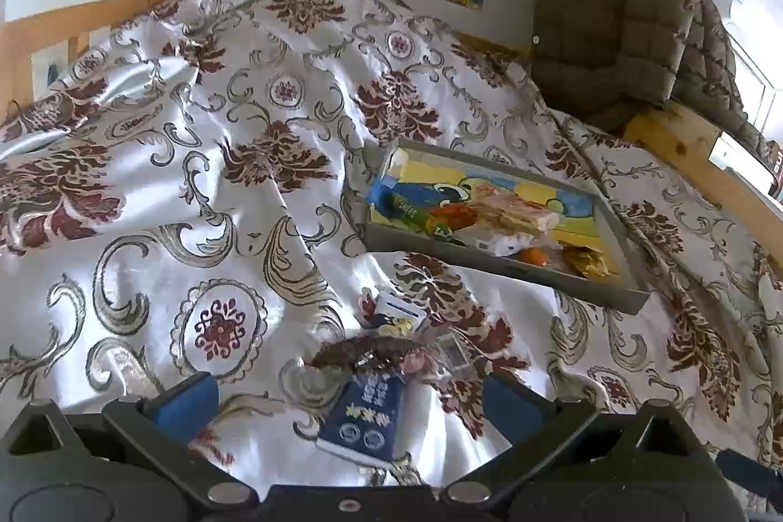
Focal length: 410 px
Input: How far should the jaws open to grab the blue packet at (367, 421)?
Output: ~4.5cm
Input: Give the pixel coordinates of the tray.
Output: (504, 267)
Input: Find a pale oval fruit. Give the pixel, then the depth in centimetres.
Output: Not in this picture
